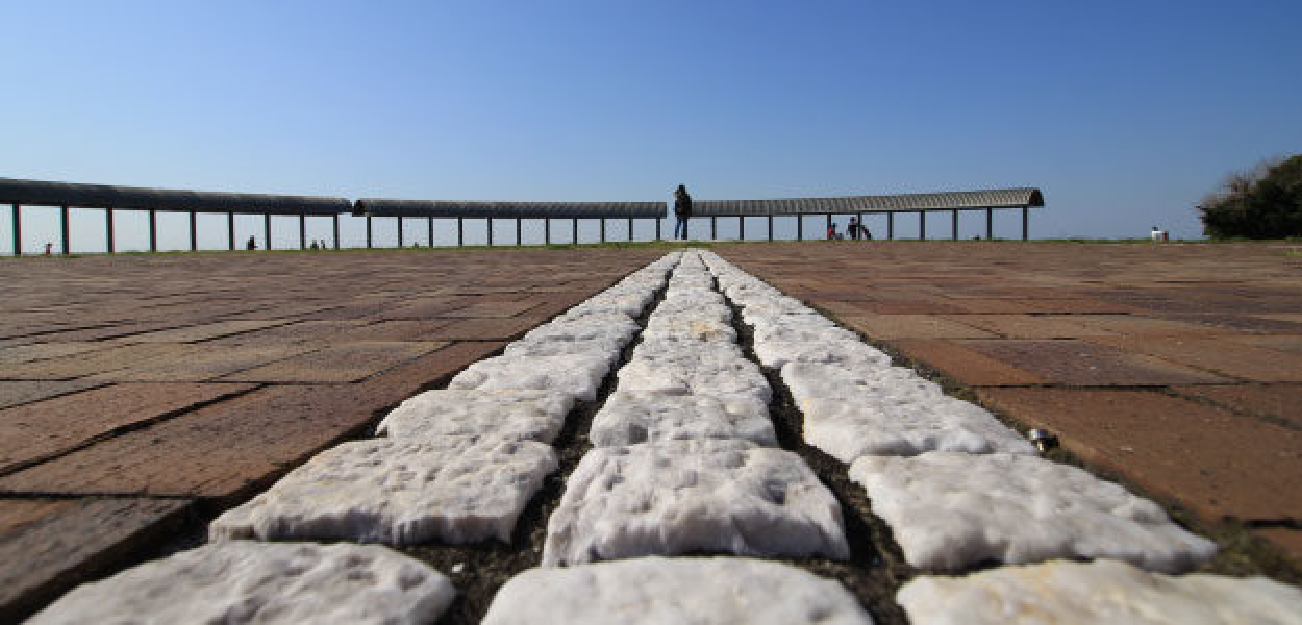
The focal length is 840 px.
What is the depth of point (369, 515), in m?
0.28
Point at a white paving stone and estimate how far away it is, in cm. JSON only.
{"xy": [1017, 515], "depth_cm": 26.2}
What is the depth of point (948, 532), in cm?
25.1
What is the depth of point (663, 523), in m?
0.26
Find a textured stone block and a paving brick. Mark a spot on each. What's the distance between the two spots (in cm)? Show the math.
Textured stone block: at (692, 505), depth: about 26.8 cm
Paving brick: at (1088, 363), depth: about 52.4 cm
Gap across the image: about 26.2 cm
Depth gap = 52.4 - 26.8 = 25.6 cm
Total distance = sqrt(gap across the image^2 + depth gap^2) = sqrt(26.2^2 + 25.6^2) = 36.6 cm
